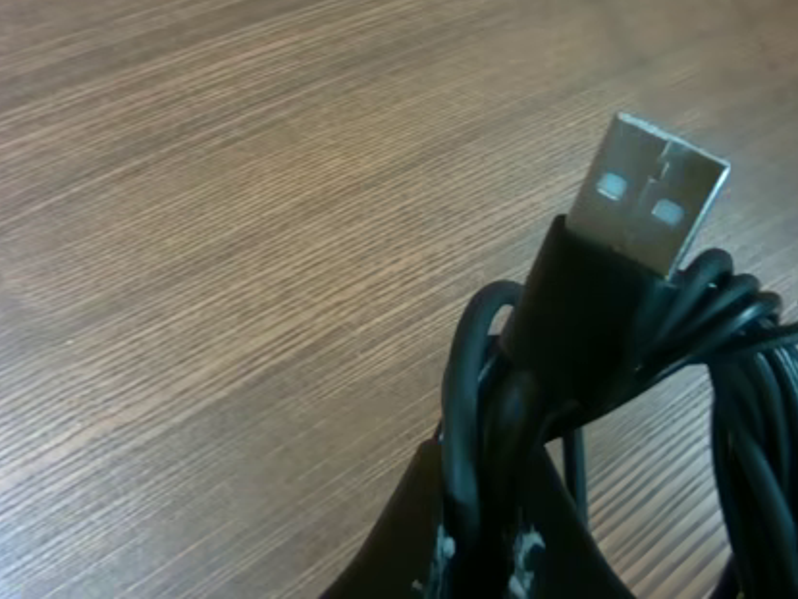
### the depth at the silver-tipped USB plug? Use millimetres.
approx. 98mm

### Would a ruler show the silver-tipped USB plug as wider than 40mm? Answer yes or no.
no

